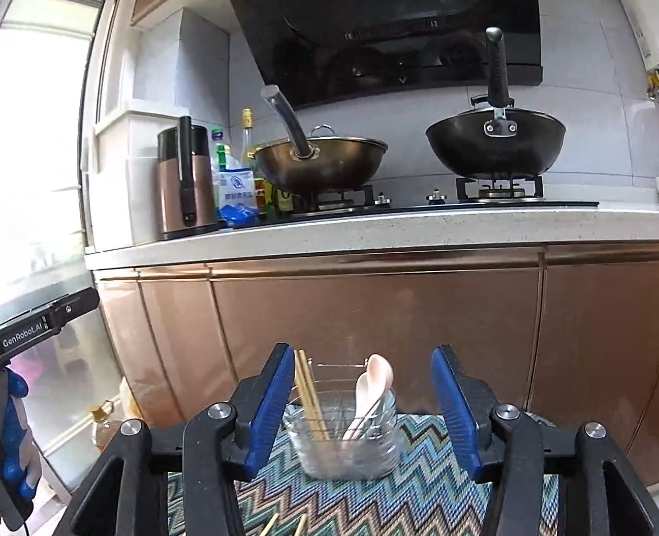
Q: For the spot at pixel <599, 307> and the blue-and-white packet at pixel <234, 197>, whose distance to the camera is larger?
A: the blue-and-white packet at pixel <234, 197>
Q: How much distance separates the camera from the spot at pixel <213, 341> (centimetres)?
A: approx. 61.0 cm
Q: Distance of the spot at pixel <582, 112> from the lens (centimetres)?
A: approx. 67.5 cm
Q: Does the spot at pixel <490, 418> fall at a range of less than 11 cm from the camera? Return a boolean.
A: true
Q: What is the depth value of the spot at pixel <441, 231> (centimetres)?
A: approx. 40.1 cm
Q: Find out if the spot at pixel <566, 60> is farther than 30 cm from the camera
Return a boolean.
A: true
